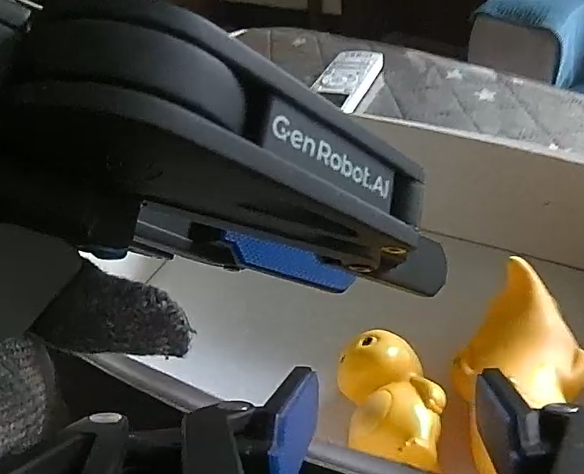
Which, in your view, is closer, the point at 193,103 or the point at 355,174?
the point at 193,103

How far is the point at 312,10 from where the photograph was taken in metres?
2.487

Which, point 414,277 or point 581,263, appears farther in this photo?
point 581,263

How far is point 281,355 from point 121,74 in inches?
8.64

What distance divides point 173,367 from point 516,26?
1068 millimetres

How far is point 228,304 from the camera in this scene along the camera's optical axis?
308 millimetres

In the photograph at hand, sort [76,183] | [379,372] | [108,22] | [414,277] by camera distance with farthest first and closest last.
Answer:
[379,372] → [414,277] → [76,183] → [108,22]

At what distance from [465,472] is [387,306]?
109 mm

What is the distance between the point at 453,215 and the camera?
31.9 centimetres

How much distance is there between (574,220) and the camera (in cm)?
28.0

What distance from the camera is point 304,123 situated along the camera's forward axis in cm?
9.7

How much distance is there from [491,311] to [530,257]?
0.091 m

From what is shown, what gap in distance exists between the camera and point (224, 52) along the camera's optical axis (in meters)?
0.083

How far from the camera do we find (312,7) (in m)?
2.483

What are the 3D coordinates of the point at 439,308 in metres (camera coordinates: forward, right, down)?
(0.286, 0.074, 0.036)

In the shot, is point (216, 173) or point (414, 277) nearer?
point (216, 173)

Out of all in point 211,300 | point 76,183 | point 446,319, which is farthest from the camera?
point 211,300

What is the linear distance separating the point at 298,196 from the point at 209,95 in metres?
0.025

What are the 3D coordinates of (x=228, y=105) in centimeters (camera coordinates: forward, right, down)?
(8.6, -1.0, -2.0)

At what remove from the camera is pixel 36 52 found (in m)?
0.075

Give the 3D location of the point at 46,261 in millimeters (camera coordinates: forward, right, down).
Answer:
(113, -51, 5)

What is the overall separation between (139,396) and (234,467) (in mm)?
148

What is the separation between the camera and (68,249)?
11.7cm
